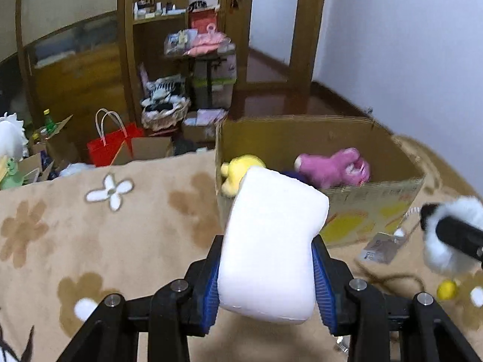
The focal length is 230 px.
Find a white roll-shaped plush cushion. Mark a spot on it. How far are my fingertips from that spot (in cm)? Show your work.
Where the fingertips would meet: at (267, 242), depth ≈ 13.1 cm
White roll-shaped plush cushion: at (271, 245), depth ≈ 9.8 cm
Ahead = object depth - fingertip depth = 9.8 - 13.1 = -3.3 cm
Right of the fingertips ≈ 0.2 cm
Down from the fingertips ≈ -0.7 cm
Straight-line distance = √(ahead² + right² + down²) = √((-3.3)² + 0.2² + (-0.7)²) = 3.4 cm
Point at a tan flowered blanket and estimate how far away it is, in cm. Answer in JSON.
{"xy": [84, 237], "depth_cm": 25.2}
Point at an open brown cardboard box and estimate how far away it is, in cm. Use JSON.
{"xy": [376, 200], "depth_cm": 23.2}
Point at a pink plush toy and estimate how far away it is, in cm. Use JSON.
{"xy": [333, 172], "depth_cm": 31.6}
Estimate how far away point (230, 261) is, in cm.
9.1
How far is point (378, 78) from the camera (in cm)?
138.2
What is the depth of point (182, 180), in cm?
35.8
